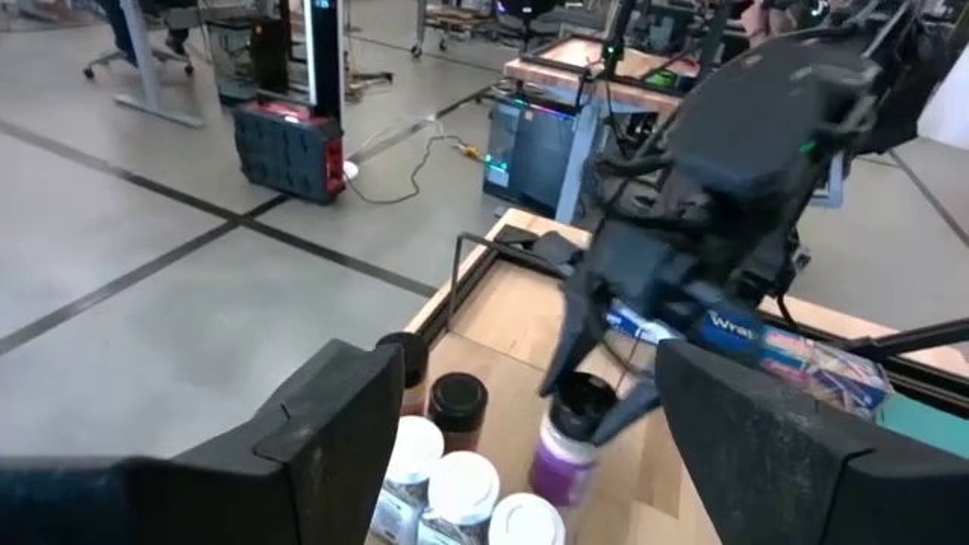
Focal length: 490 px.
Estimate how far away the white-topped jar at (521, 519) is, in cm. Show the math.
Actual span ≈ 4.3 cm
Opposite edges: (491, 519), (560, 519)
Apparent span = 560 − 491 = 69 px
Distance from the camera = focal length × actual span / apparent span = 490 × 4.3 / 69 = 30.5 cm
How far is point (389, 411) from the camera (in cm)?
8.8
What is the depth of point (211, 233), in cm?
223.2
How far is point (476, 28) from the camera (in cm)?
555.9
